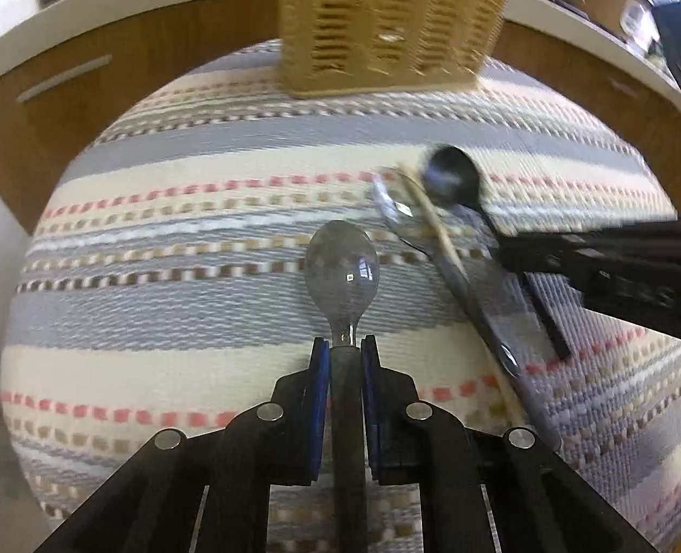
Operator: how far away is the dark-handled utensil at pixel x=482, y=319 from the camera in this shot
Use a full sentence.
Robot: The photo places the dark-handled utensil at pixel x=482, y=319 at a depth of 15.1 cm.
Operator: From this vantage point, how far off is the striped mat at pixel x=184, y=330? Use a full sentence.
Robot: From the viewpoint of this photo, the striped mat at pixel x=184, y=330 is 13.8 cm away.
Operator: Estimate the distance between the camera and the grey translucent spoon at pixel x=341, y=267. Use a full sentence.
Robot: Relative to the camera, the grey translucent spoon at pixel x=341, y=267 sits at a depth of 14.2 cm.
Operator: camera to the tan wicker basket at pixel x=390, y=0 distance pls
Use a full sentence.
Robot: In camera coordinates, the tan wicker basket at pixel x=390, y=0 has a depth of 16.8 cm.
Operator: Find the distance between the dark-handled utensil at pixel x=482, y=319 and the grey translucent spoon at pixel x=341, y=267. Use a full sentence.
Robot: The dark-handled utensil at pixel x=482, y=319 and the grey translucent spoon at pixel x=341, y=267 sit about 7.4 cm from each other.
